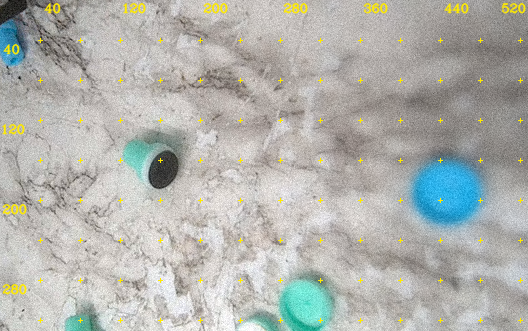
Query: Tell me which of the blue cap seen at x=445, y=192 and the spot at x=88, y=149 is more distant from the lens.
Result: The spot at x=88, y=149
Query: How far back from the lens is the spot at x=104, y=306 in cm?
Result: 29.7 centimetres
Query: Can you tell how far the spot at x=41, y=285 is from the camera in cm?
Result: 32.3 centimetres
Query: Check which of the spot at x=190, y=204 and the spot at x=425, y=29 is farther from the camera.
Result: The spot at x=190, y=204
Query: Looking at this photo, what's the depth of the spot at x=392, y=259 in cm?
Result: 22.9 centimetres
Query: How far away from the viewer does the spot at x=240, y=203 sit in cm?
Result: 26.0 centimetres
